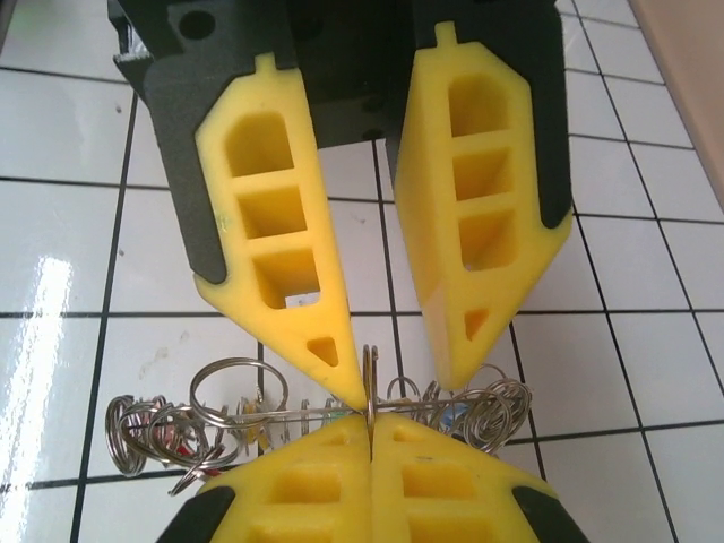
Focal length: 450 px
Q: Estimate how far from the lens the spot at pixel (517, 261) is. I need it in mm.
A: approx. 83 mm
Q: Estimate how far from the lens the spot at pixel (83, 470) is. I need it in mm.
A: approx. 255 mm
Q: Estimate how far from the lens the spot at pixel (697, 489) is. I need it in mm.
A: approx. 348 mm
